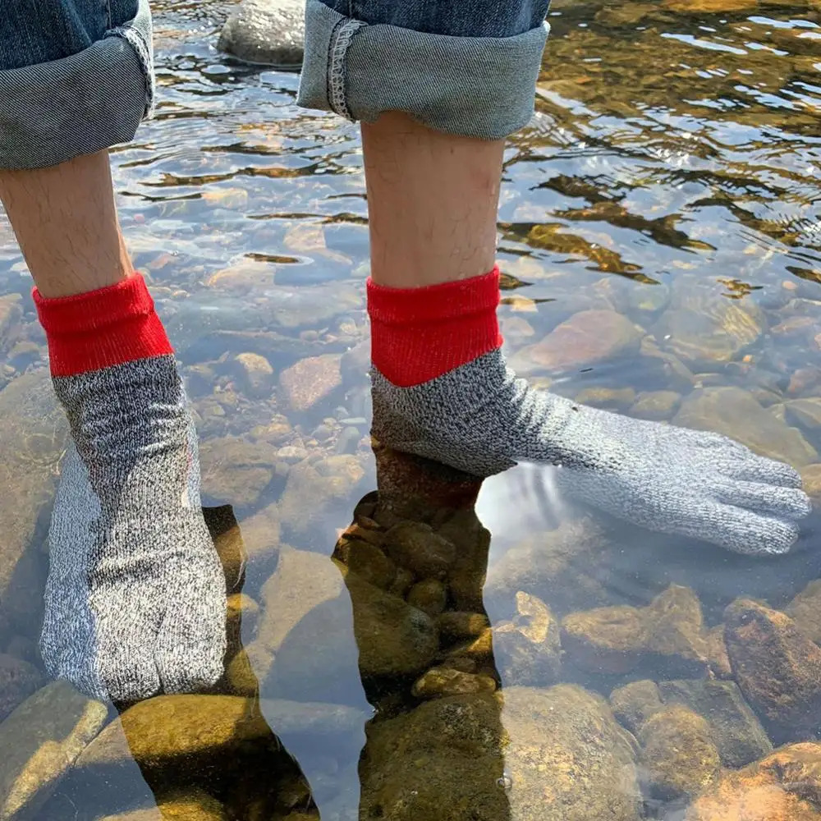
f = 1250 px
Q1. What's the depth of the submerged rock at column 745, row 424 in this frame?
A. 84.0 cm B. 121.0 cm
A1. A

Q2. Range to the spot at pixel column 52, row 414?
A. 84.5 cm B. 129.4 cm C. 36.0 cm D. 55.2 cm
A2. A

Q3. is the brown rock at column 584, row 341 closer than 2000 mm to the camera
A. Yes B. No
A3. A

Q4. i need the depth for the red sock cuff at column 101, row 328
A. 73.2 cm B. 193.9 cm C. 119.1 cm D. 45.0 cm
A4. A

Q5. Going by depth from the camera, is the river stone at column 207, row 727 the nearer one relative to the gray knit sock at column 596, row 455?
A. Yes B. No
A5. A

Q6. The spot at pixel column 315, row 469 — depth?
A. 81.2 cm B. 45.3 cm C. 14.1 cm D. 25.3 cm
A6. A

